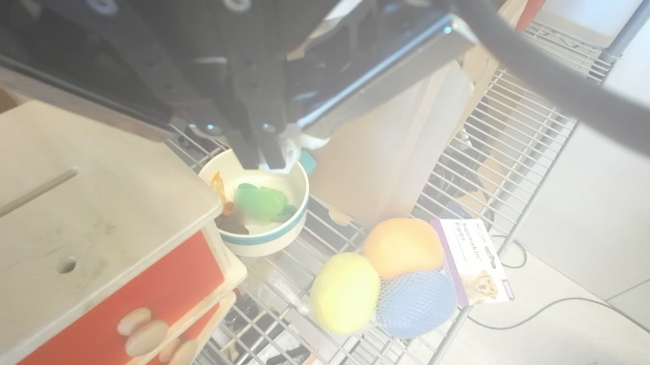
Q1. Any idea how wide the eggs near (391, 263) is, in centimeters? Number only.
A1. 8.3

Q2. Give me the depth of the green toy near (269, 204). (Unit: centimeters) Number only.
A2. 42.4

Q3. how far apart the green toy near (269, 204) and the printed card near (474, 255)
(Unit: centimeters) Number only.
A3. 24.0

